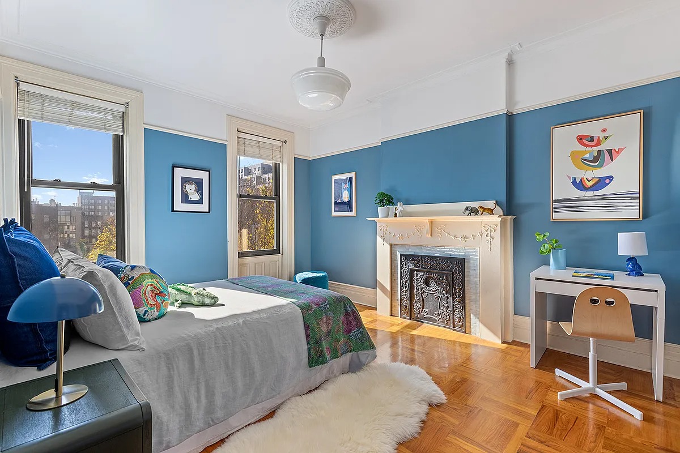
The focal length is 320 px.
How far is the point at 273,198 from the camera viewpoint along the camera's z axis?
495 cm

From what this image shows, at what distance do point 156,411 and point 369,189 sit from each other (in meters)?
3.58

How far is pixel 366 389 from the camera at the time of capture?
7.25 feet

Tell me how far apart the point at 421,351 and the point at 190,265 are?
2.79 meters

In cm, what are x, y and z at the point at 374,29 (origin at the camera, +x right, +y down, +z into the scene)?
(29, -163, 267)

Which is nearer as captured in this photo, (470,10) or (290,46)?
(470,10)

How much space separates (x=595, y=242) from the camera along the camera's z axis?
280cm

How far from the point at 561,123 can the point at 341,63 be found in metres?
2.14

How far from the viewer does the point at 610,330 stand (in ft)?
6.97

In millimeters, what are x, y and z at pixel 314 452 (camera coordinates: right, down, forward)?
(-126, 1131, 1623)

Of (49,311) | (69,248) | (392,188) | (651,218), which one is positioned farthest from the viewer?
(392,188)

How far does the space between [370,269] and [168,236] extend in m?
2.59

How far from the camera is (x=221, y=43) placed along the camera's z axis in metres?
2.89

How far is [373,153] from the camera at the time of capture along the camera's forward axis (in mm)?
4496

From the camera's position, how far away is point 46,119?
297 centimetres

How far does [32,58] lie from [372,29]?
3021 millimetres

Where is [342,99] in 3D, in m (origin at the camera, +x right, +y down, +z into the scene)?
(0.02, -1.01, 2.59)

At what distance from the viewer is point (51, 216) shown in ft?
10.1

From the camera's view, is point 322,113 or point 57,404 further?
point 322,113

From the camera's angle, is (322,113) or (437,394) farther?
(322,113)

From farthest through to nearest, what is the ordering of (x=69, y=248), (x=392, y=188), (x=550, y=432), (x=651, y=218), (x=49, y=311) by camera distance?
1. (x=392, y=188)
2. (x=69, y=248)
3. (x=651, y=218)
4. (x=550, y=432)
5. (x=49, y=311)

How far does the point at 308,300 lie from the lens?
2.40m

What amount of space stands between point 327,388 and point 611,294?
197cm
